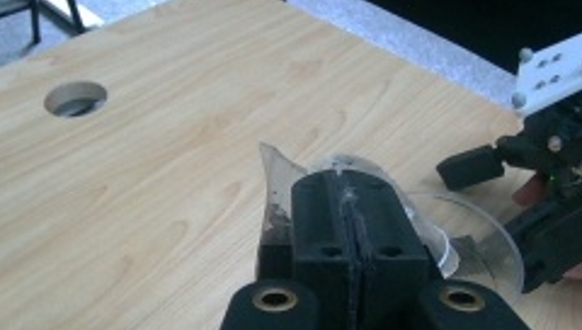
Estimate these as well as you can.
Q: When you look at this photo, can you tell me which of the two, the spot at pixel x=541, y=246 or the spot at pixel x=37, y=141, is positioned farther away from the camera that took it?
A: the spot at pixel x=37, y=141
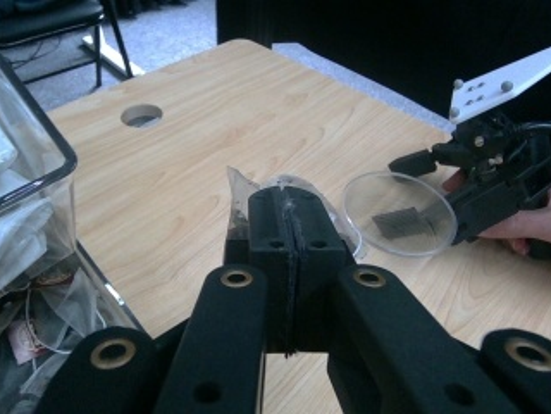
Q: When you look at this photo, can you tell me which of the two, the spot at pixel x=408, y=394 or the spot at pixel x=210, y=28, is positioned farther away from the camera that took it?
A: the spot at pixel x=210, y=28
